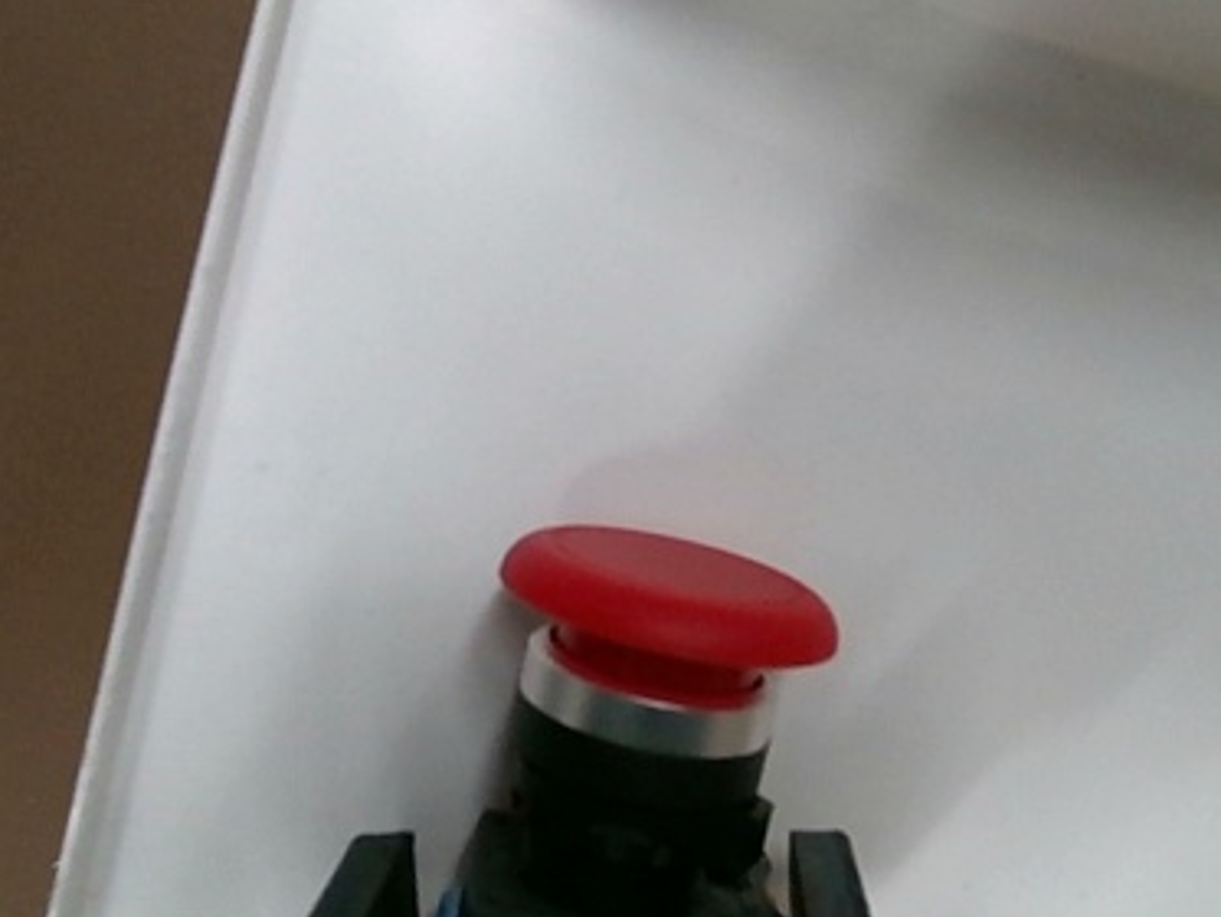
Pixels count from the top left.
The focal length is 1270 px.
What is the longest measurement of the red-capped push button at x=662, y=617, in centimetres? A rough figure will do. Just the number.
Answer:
4
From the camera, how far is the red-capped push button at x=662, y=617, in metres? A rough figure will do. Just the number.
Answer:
0.13
